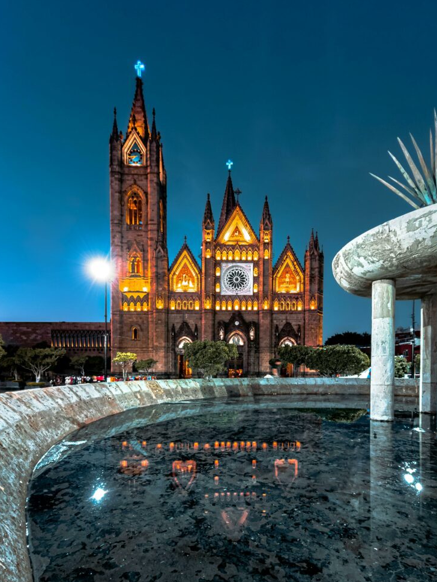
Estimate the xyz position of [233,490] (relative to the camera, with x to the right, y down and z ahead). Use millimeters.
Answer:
(166, 2163, 3453)

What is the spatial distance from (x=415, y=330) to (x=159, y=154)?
5560 centimetres

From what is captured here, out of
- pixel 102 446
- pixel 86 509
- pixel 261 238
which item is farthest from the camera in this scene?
pixel 261 238

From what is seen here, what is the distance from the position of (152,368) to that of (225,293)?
16.0 metres

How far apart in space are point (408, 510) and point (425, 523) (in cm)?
24

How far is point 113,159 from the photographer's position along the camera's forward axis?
2170 inches

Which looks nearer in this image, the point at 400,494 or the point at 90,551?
the point at 90,551

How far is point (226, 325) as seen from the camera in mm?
50280

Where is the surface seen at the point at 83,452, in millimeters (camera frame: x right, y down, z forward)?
(-1982, 2387, 4742)

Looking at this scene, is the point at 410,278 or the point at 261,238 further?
the point at 261,238

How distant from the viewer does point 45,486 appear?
3.51 metres

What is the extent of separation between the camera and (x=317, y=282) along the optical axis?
5064 cm

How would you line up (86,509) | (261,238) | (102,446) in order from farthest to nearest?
(261,238)
(102,446)
(86,509)

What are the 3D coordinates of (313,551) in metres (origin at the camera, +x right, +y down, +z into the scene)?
(0.70, 1.94, 2.36)

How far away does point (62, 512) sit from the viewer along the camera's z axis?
2954 millimetres

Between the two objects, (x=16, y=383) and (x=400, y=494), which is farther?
(x=16, y=383)

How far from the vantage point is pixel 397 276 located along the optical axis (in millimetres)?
7697

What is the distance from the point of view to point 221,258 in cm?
5206

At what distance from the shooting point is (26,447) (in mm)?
4111

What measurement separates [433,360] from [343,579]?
28.0 feet

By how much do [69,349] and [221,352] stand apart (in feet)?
110

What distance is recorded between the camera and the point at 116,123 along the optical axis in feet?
190

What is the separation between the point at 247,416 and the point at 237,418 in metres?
0.35
